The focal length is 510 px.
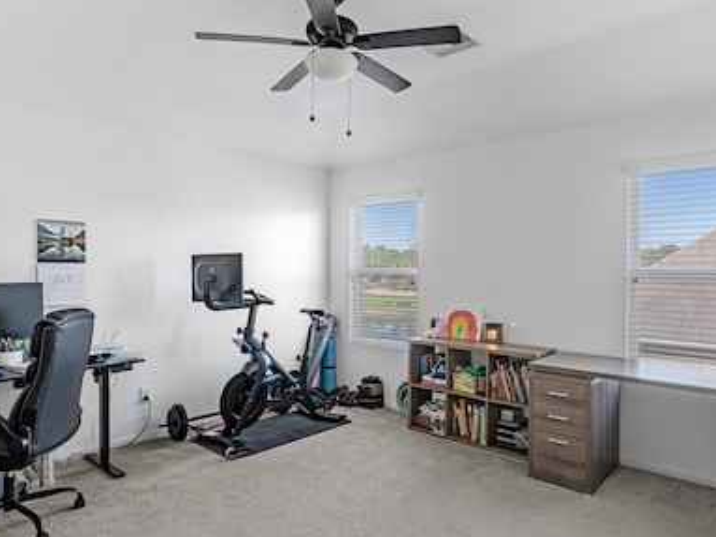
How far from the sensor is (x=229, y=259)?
4581 mm

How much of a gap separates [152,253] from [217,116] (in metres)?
1.26

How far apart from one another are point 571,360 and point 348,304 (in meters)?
2.59

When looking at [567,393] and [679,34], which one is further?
[567,393]

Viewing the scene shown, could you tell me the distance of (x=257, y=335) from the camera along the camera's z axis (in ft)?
16.6

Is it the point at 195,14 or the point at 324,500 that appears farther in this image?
the point at 324,500

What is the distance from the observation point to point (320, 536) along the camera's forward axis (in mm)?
2694

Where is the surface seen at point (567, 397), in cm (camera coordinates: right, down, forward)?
(138, 85, 333)

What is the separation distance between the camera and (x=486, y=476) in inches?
138

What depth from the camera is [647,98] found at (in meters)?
3.36

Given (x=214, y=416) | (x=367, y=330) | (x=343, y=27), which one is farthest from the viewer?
(x=367, y=330)

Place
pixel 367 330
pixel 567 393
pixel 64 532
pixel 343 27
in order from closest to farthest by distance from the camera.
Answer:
pixel 343 27 < pixel 64 532 < pixel 567 393 < pixel 367 330

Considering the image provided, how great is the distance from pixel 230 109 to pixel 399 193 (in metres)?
1.90

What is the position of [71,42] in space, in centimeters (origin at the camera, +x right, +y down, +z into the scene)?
(-159, -125, 289)

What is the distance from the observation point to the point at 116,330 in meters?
4.09

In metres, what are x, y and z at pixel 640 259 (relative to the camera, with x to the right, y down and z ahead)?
(2.03, -0.06, 3.64)

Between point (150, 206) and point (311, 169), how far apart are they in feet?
6.22

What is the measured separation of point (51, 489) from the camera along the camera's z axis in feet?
10.2

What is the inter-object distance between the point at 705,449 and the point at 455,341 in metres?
1.90

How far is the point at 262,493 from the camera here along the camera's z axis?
321 centimetres

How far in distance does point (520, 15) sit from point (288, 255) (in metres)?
3.40

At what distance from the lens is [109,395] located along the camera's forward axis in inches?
148

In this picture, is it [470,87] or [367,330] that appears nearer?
[470,87]
